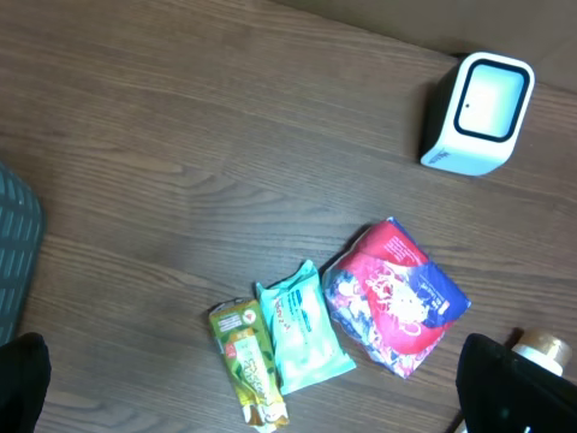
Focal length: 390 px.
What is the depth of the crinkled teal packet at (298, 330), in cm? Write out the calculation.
Real size ≈ 11.7 cm
Edges: (279, 283), (319, 382)
Apparent size = √((319 − 279)² + (382 − 283)²) = 107 px
Depth = focal length × real size ÷ apparent size = 390 × 11.7 ÷ 107 = 42.6 cm
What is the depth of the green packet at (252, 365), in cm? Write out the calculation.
Real size ≈ 4.9 cm
Edges: (229, 373), (273, 358)
Apparent size = √((273 − 229)² + (373 − 358)²) = 46 px
Depth = focal length × real size ÷ apparent size = 390 × 4.9 ÷ 46 = 41.5 cm
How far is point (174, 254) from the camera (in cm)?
46.3
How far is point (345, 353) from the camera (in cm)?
43.8
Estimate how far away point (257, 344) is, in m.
0.410
